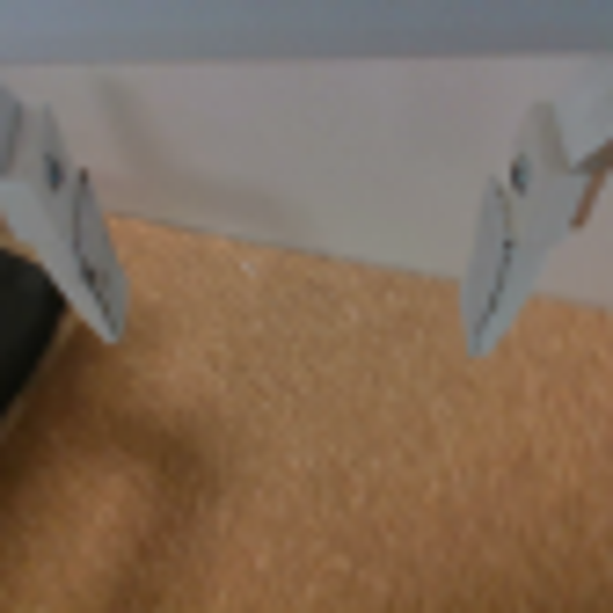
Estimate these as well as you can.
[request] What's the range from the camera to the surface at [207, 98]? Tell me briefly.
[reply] The surface at [207, 98] lies at roughly 40.1 centimetres from the camera.
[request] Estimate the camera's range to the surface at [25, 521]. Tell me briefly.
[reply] The estimated depth of the surface at [25, 521] from the camera is 40.3 centimetres.
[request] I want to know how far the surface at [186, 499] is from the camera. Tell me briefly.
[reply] The distance between the lens and the surface at [186, 499] is 40.5 centimetres.
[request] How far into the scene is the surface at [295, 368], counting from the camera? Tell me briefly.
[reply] The camera sees the surface at [295, 368] at a depth of 44.8 centimetres.
